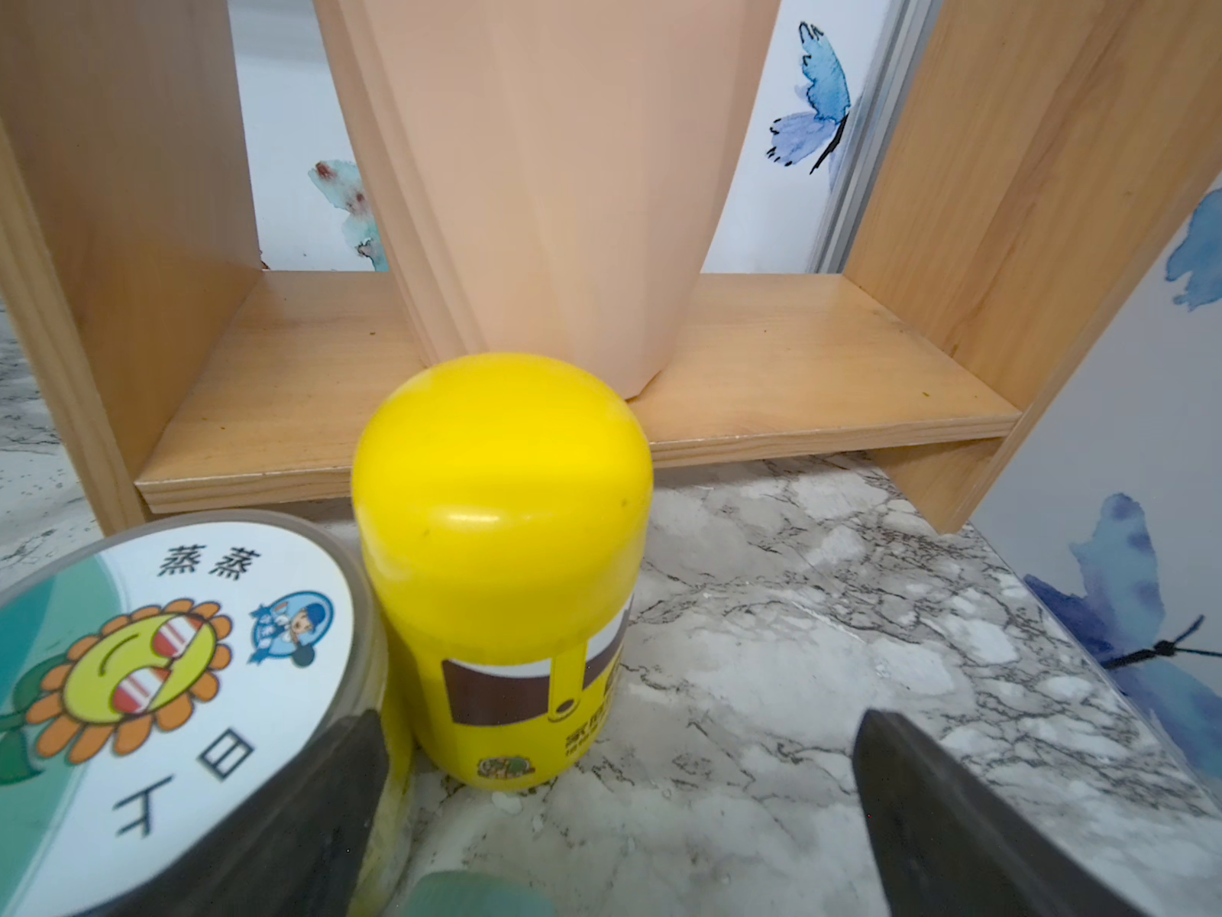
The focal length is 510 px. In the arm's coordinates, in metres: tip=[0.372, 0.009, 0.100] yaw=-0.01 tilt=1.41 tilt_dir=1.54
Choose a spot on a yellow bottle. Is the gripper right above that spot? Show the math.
Yellow bottle: pixel (503, 555)
Where the gripper would land: (574, 914)
Offset right in the image ≈ -0.024 m
Offset up in the image ≈ 0.026 m
Image right, in the arm's axes = (cos(yaw), sin(yaw)) = (cos(-0.01), sin(-0.01)) = (1.000, -0.010)
Image up, in the arm's axes = (-sin(yaw), cos(yaw)) = (0.010, 1.000)
Move = offset right · image right + offset up · image up = -0.024 · (1.000, -0.010) + 0.026 · (0.010, 1.000) = (-0.024, 0.026) m
Target = tip + move = (0.372, 0.009) + (-0.024, 0.026) = (0.348, 0.035) m
Length of the move = √((-0.024)² + 0.026²) = 0.035 m
Lined up (within 0.02 m)? 0.035 ≥ 0.02, so no
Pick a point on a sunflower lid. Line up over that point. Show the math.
Sunflower lid: pixel (105, 676)
Where the gripper would land: (574, 914)
Offset right in the image ≈ -0.099 m
Offset up in the image ≈ 0.009 m
Image right, in the arm's axes = (cos(yaw), sin(yaw)) = (cos(-0.01), sin(-0.01)) = (1.000, -0.010)
Image up, in the arm's axes = (-sin(yaw), cos(yaw)) = (0.010, 1.000)
Move = offset right · image right + offset up · image up = -0.099 · (1.000, -0.010) + 0.009 · (0.010, 1.000) = (-0.099, 0.010) m
Target = tip + move = (0.372, 0.009) + (-0.099, 0.010) = (0.273, 0.019) m
Length of the move = √((-0.099)² + 0.010²) = 0.100 m
Lined up before moving (within 0.02 m)? 0.100 ≥ 0.02, so no
